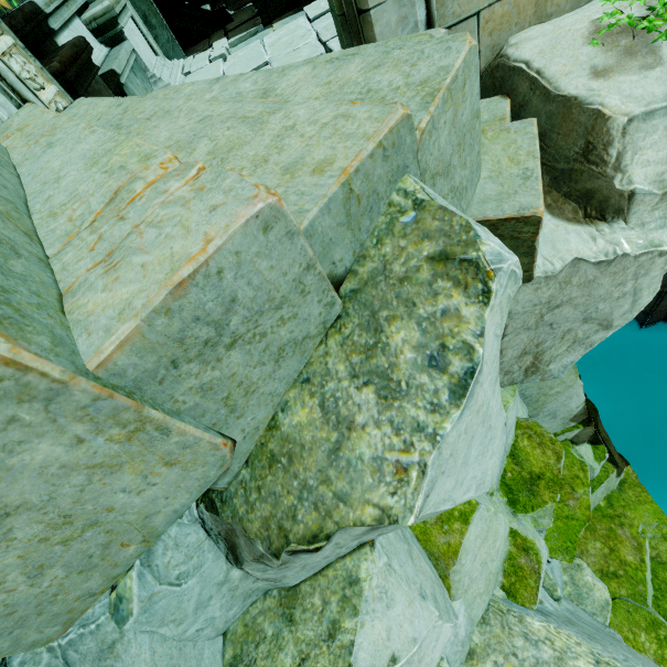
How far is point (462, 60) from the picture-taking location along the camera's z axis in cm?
162

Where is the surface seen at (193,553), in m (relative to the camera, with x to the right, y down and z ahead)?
(-0.60, 0.95, 1.55)

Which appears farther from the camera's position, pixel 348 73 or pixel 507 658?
pixel 507 658

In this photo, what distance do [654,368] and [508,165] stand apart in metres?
15.4

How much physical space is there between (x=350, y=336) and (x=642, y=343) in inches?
675

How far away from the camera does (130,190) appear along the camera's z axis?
50.5 inches

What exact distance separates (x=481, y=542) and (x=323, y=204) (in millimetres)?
5024

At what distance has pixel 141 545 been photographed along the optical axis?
1.19 meters

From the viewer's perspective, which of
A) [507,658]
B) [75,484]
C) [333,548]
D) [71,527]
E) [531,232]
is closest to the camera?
[75,484]

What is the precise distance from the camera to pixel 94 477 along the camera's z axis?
93 centimetres

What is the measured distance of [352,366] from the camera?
4.29 feet

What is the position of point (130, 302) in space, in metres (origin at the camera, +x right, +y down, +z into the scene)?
(-0.51, -0.08, 0.91)

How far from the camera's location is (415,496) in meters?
1.09

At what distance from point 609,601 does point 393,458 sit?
35.1 feet

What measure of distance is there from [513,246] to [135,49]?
648cm

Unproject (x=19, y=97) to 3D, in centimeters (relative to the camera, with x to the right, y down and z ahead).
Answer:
(-270, -203, 307)

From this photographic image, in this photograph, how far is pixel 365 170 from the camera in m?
1.28

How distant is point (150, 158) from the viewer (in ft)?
4.56

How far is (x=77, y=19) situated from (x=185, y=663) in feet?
24.2

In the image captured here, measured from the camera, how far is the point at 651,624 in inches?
297

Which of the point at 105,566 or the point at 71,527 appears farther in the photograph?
the point at 105,566

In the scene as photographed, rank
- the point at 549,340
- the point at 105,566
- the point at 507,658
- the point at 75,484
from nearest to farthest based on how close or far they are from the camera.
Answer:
the point at 75,484 < the point at 105,566 < the point at 549,340 < the point at 507,658

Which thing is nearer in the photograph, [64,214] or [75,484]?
[75,484]
